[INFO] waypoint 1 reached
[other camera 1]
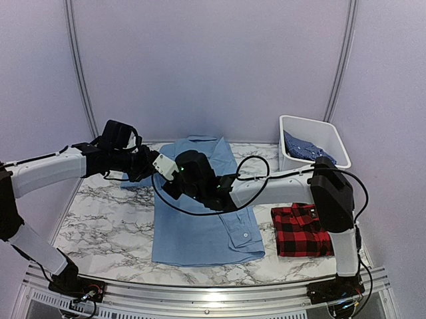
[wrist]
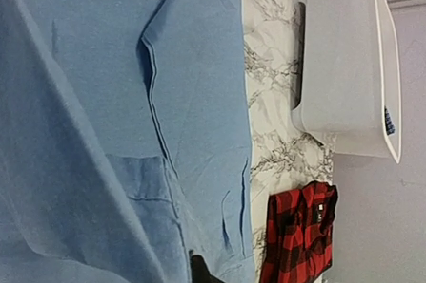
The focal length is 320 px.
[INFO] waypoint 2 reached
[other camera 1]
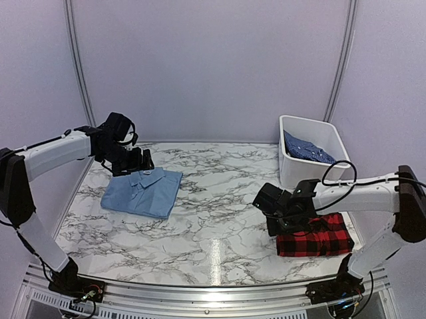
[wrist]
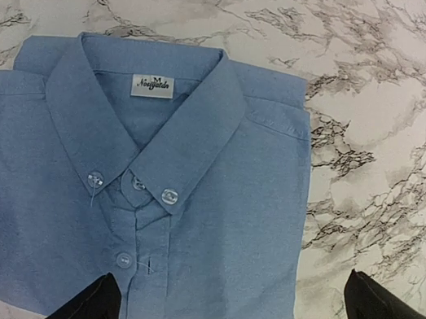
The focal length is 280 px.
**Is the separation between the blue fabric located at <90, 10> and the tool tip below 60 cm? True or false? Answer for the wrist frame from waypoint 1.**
True

